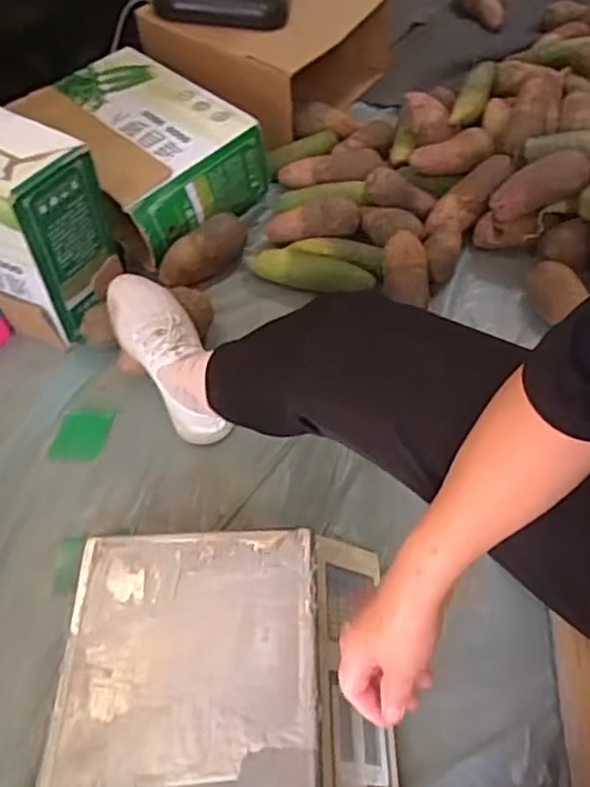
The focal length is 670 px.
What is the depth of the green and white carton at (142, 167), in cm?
110.8
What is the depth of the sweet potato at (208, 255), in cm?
103.5
